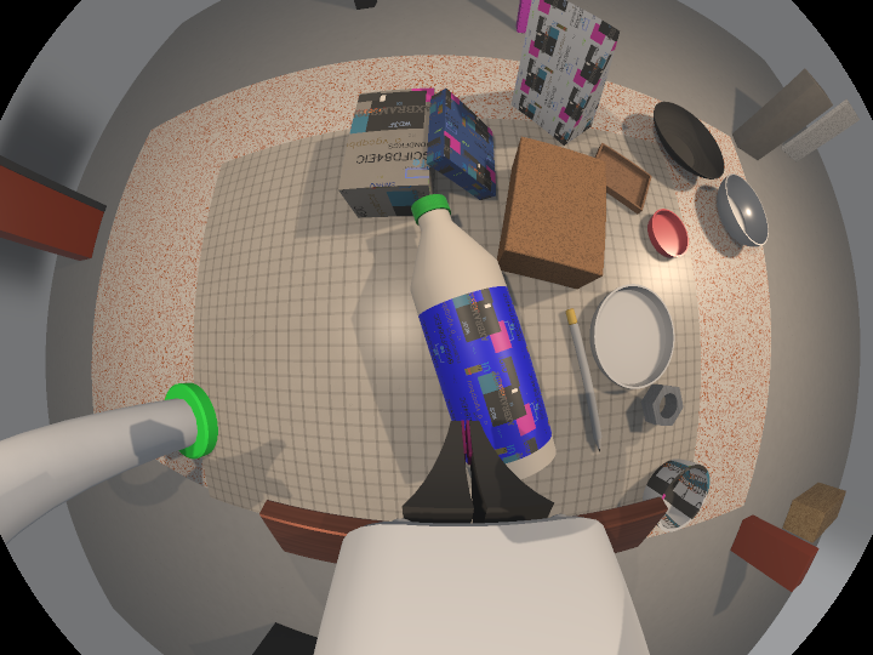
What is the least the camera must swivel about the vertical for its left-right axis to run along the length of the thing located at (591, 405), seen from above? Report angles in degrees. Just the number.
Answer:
75
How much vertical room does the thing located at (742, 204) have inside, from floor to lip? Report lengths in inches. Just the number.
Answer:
1.3
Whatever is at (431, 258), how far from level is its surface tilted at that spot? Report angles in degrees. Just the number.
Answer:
38
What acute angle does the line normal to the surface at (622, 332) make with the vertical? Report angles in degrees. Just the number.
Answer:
0
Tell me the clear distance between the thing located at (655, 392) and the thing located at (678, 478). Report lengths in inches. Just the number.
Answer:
1.8
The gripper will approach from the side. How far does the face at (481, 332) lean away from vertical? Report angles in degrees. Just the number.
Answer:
86
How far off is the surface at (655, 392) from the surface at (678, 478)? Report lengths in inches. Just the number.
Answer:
4.7
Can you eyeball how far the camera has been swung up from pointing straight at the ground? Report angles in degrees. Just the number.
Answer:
6
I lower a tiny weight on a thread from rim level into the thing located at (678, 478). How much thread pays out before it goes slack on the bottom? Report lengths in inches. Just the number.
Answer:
1.2
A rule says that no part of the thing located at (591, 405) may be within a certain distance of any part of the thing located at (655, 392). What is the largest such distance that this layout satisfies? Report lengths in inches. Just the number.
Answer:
2.1
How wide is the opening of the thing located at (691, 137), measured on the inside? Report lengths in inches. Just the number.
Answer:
4.7
